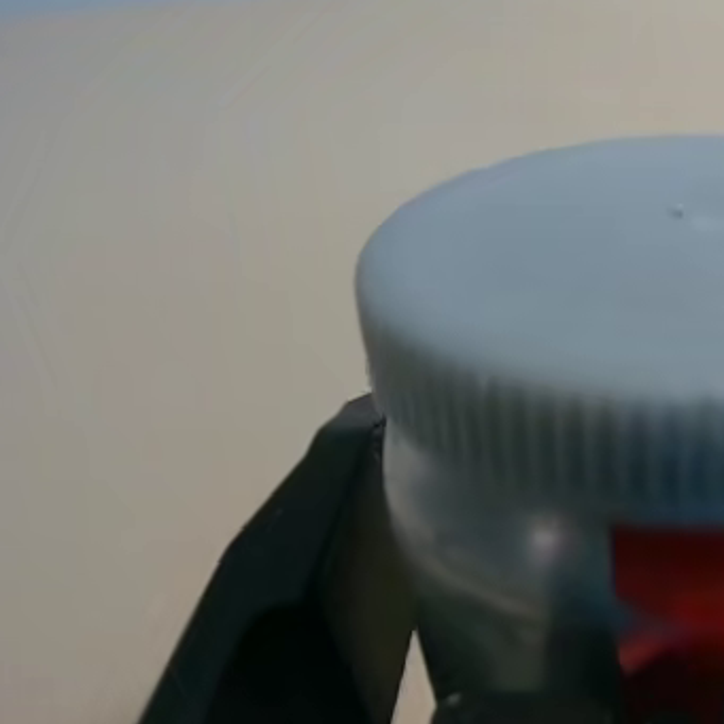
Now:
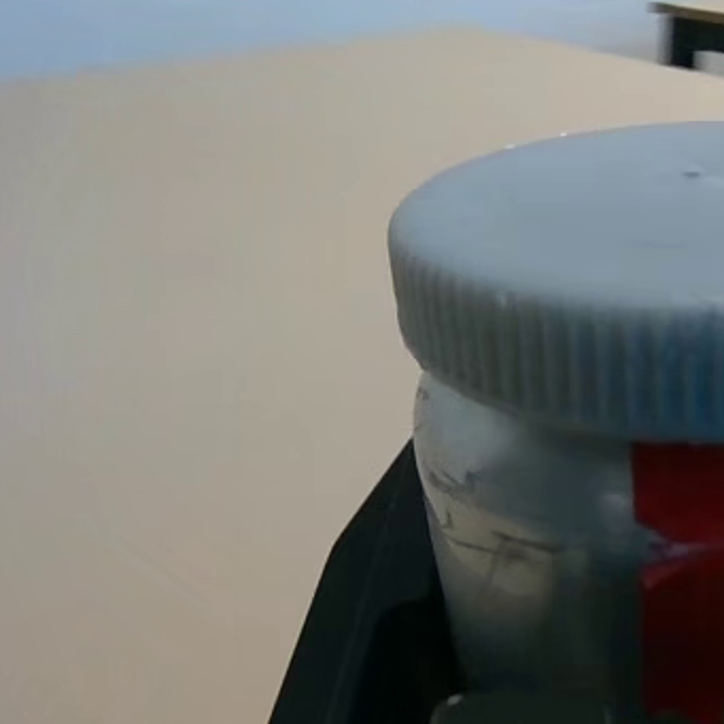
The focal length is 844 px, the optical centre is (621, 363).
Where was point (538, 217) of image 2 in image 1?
moved
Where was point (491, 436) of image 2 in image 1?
moved
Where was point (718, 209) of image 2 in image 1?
moved
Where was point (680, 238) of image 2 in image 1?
moved
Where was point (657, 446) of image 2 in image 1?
on the gripper
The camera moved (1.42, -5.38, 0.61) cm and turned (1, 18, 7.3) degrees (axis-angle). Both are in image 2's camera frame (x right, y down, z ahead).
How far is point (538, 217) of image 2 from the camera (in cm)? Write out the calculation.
Same point in image 1: it moved, so can't triangulate
Depth by eye ≈ 7.5 cm
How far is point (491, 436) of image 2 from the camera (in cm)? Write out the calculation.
Same point in image 1: it moved, so can't triangulate
Depth by eye ≈ 7.0 cm
